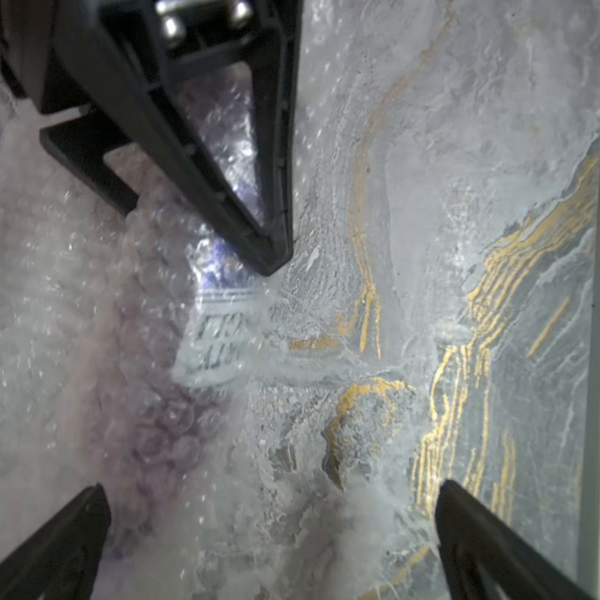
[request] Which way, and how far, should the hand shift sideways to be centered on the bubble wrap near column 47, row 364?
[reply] 11.4cm left to line up with the bubble wrap near column 47, row 364.
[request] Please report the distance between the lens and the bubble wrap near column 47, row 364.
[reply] The camera is 17.3cm from the bubble wrap near column 47, row 364.
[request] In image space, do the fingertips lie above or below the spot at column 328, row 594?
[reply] The fingertips appear above the spot at column 328, row 594 in the picture.
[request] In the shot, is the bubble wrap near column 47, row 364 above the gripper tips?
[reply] Yes.
